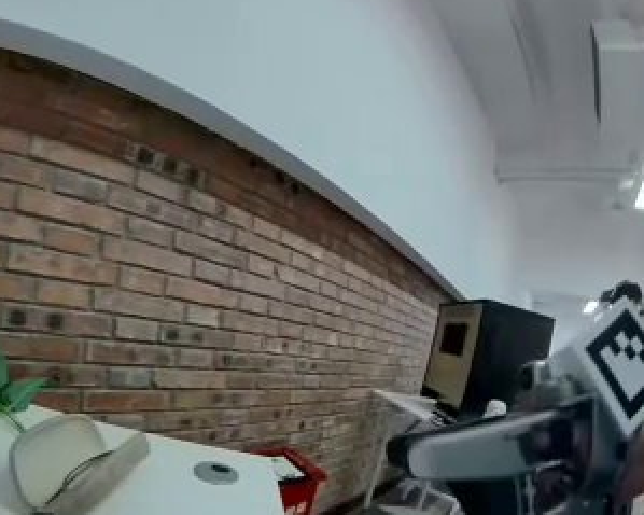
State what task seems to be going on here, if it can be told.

No clear task can be made out, as the gripper doesn't appear to be holding or handling anything.

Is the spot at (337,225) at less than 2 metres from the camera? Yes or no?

Yes

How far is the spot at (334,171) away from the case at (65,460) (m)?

The vector from the spot at (334,171) to the case at (65,460) has a length of 1.018 metres.

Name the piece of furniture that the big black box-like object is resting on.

a white table

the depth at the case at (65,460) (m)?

The depth at the case at (65,460) is 0.224 metres.

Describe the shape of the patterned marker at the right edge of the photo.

It is a flat square, tilted so that it looks like a diamond.

